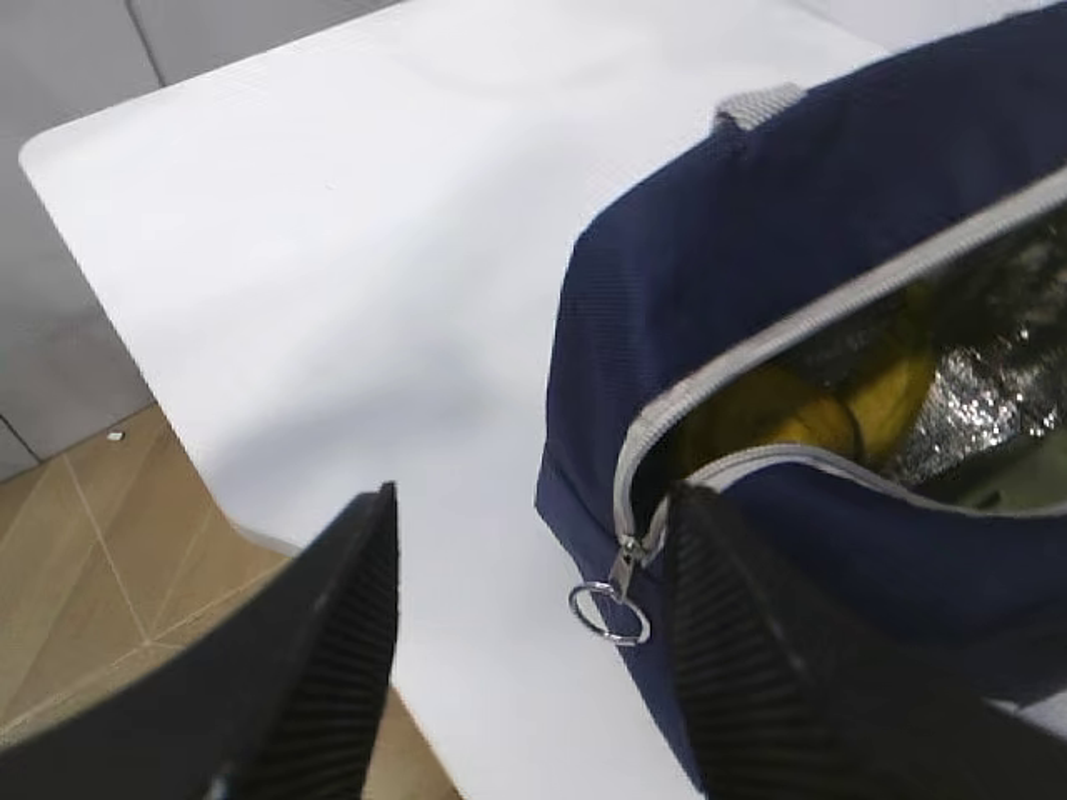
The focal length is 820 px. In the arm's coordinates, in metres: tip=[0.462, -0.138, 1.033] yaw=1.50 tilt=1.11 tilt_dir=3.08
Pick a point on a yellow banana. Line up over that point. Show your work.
Yellow banana: pixel (786, 410)
Spot straight below the gripper: below the image
Offset right in the image ≈ 0.097 m
Offset up in the image ≈ 0.121 m
Image right, in the arm's axes = (cos(yaw), sin(yaw)) = (cos(1.50), sin(1.50)) = (0.071, 0.997)
Image up, in the arm's axes = (-sin(yaw), cos(yaw)) = (-0.997, 0.071)
Move = offset right × image right + offset up × image up = 0.097 × (0.071, 0.997) + 0.121 × (-0.997, 0.071) = (-0.114, 0.105) m
Target = tip + move = (0.462, -0.138) + (-0.114, 0.105) = (0.348, -0.033) m
Length of the move = √((-0.114)² + 0.105²) = 0.155 m
Lined up before moving (within 0.02 m)? 0.155 ≥ 0.02, so no
